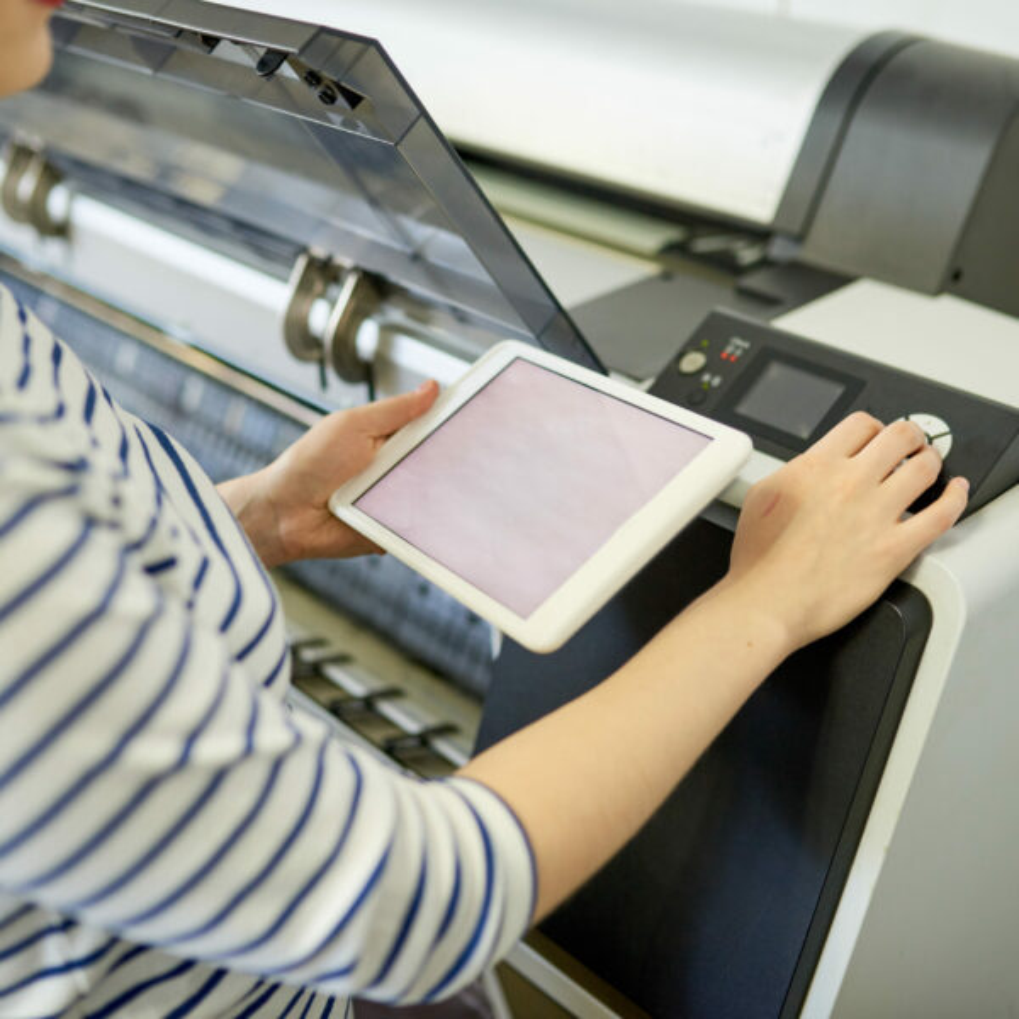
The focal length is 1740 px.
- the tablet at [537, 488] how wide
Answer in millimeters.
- 160 millimeters
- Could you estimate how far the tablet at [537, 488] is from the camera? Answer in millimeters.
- 916 millimeters
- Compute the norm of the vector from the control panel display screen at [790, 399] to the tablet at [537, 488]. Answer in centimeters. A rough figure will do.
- 17 centimeters
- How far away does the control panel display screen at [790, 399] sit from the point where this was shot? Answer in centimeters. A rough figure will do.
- 99 centimeters
